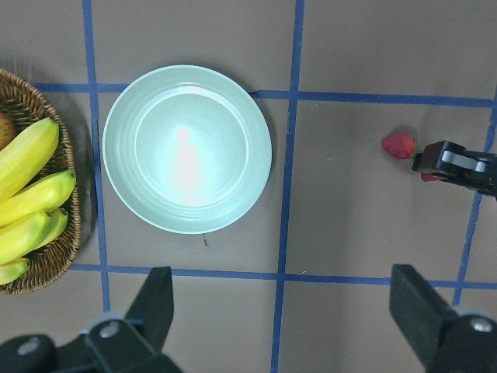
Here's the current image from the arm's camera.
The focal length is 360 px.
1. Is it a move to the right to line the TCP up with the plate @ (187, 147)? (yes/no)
No
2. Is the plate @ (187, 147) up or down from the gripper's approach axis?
Up
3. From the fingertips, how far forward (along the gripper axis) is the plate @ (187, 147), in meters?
About 0.289 m
